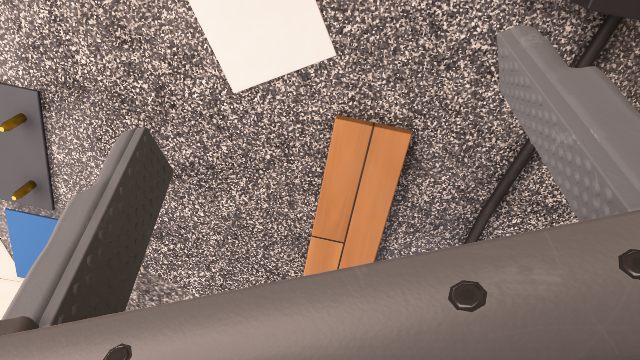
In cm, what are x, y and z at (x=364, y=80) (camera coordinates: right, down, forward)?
(5.0, -11.2, 54.0)

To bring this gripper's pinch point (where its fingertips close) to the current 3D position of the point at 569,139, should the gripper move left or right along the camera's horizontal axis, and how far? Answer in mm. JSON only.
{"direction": "right", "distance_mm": 51}

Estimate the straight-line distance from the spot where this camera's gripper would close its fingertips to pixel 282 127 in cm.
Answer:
43.2

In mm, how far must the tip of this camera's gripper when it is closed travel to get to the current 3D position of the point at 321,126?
423

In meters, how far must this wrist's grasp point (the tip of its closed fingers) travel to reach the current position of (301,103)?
0.416

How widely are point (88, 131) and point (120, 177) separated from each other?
0.542 meters

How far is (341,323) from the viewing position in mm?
64

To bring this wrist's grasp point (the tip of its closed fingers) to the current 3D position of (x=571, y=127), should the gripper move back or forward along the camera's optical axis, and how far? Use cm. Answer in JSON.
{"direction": "back", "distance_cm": 5.4}

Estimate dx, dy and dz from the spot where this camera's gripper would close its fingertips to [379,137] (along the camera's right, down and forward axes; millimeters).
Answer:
(69, -26, 404)

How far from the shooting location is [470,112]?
543 millimetres

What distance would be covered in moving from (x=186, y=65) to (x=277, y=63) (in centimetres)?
10.8

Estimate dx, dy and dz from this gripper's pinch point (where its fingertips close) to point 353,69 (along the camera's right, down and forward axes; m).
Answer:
(0.037, -0.100, 0.383)

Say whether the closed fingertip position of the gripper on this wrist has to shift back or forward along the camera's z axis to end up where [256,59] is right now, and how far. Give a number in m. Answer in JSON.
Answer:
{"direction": "forward", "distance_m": 0.389}

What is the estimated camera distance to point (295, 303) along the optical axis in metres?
0.068

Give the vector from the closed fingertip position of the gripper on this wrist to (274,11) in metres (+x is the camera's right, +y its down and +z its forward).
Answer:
(-0.048, -0.157, 0.361)

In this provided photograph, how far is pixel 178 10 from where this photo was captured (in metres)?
0.528

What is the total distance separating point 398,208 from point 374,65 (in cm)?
18.8

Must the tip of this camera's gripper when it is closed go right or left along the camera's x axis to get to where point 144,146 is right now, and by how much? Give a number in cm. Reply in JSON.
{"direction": "left", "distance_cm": 5.5}

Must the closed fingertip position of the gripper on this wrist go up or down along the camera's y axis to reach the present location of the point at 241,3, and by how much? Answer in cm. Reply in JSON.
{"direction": "up", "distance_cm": 16.6}

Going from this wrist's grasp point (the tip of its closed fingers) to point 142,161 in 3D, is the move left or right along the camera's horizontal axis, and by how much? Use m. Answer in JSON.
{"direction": "left", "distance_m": 0.055}
